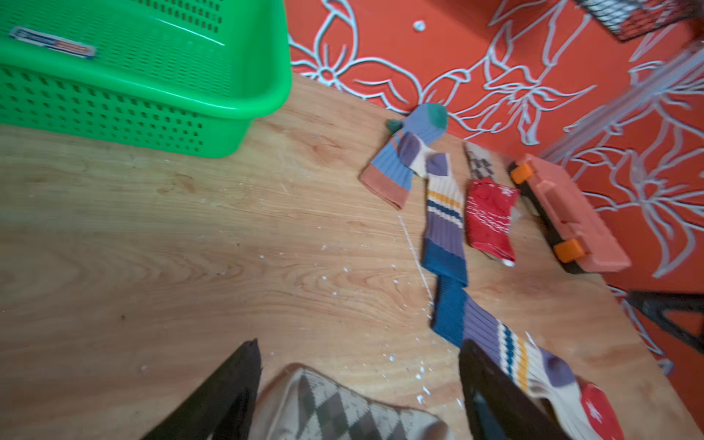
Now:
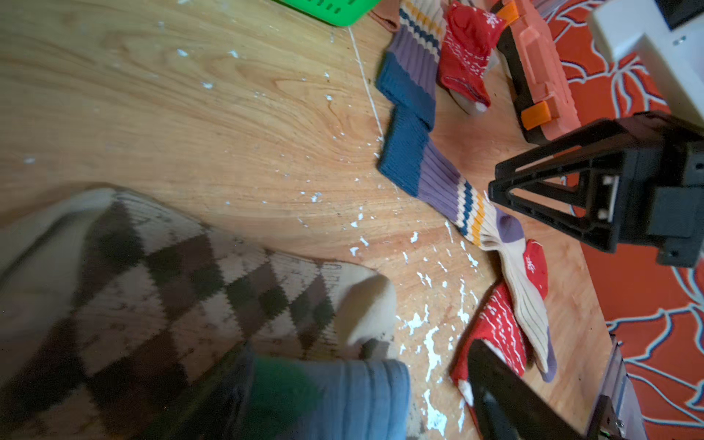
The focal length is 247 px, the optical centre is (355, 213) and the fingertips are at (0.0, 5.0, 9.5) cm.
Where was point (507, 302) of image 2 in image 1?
out of view
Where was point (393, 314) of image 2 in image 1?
out of view
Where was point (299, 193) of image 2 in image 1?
[382, 355]
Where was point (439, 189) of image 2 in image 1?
[481, 339]
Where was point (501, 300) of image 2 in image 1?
out of view
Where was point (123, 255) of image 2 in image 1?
[309, 408]
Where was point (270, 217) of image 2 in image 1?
[367, 375]
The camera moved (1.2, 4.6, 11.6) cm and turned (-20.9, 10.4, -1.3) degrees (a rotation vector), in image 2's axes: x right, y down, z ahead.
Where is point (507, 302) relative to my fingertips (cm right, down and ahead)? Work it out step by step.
Match in image 1: out of view, so can't triangulate
Depth by eye ~ 25.4 cm
Right of the camera ~ 15.6 cm
Down from the camera ~ 8.6 cm
Offset = (right, down, depth) - fingertips = (15.6, 8.6, 25.4) - (0.0, 5.0, 9.5) = (15.6, 3.6, 15.9) cm
Is that point where the fingertips would close? no
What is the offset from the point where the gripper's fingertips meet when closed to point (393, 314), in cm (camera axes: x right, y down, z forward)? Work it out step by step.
Match in image 1: out of view, so can't triangulate
Depth by eye ~ 15.7 cm
Right of the camera ~ 2.4 cm
Down from the camera ~ 6.0 cm
Offset = (right, down, depth) - fingertips = (2.4, 6.0, 15.7) - (0.0, 5.0, 9.5) = (2.4, 1.0, 6.2) cm
Is that point where the fingertips would close? no
